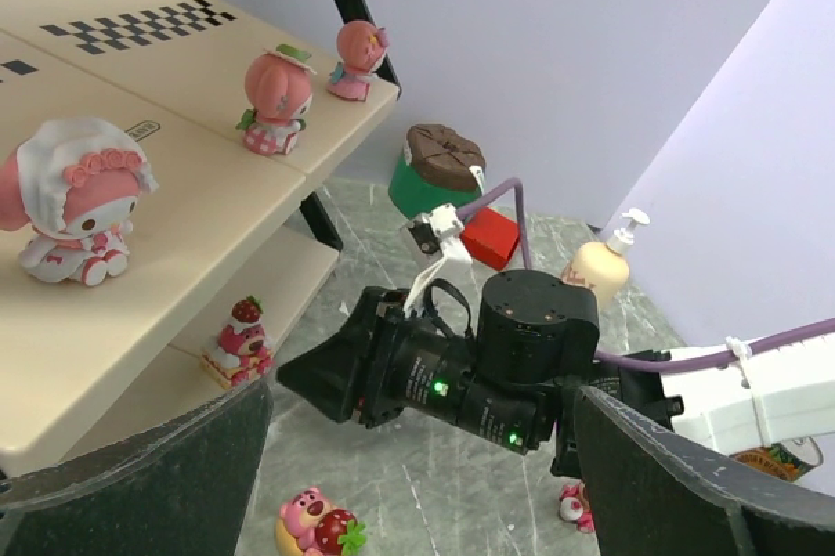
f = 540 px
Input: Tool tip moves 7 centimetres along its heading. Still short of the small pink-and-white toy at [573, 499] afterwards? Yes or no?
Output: yes
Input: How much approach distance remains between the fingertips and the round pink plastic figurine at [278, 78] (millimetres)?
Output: about 221 millimetres
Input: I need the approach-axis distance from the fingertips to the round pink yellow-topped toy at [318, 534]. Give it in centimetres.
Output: about 4.9 centimetres
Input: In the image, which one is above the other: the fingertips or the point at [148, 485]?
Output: the fingertips
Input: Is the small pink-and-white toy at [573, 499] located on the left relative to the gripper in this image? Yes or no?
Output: no
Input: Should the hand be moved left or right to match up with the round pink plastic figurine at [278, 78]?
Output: left
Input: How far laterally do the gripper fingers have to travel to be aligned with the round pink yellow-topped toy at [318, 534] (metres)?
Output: 0.081 metres to the left
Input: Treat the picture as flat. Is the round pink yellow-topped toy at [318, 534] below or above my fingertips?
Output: below
